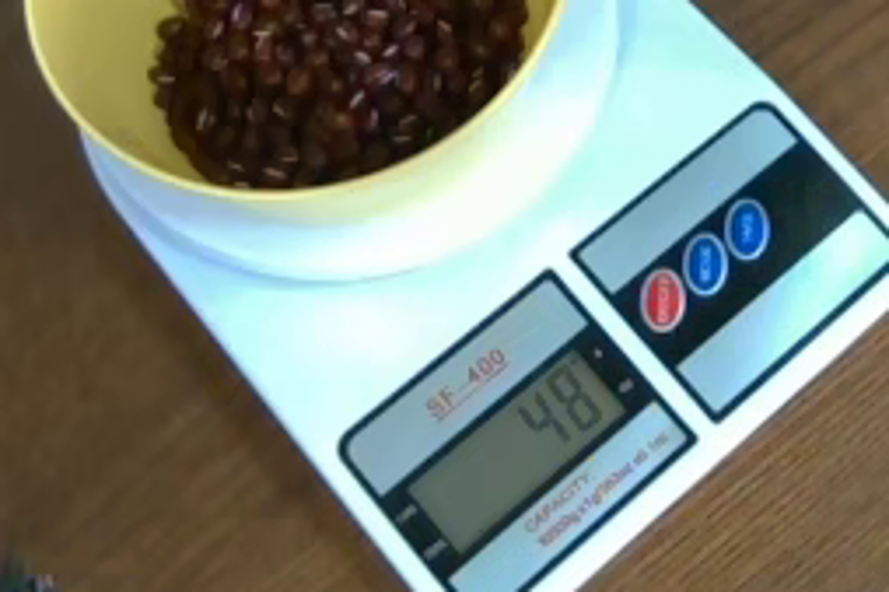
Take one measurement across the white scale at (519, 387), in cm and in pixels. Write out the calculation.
Real size: about 15.1 cm
Edges: (276, 414), (737, 49)
Size in the image = sqrt((737 - 276)^2 + (414 - 49)^2) = 588 px
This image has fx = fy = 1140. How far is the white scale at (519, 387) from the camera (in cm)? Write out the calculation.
Distance from the camera = focal length * real size / size in the image = 1140 * 15.1 / 588 = 29.3 cm
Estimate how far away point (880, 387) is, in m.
0.297
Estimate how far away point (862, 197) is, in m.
0.296
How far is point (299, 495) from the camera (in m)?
0.288
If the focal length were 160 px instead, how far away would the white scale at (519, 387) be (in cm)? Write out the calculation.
Distance from the camera = focal length * real size / size in the image = 160 * 15.1 / 588 = 4.1 cm
